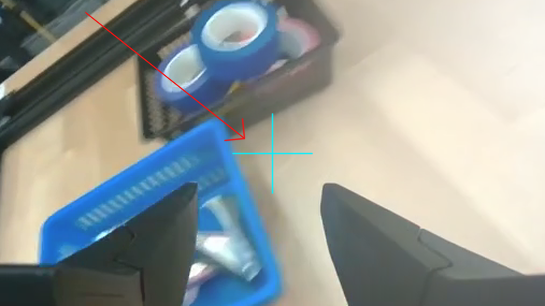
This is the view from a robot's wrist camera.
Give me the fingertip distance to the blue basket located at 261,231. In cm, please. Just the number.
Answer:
7.1
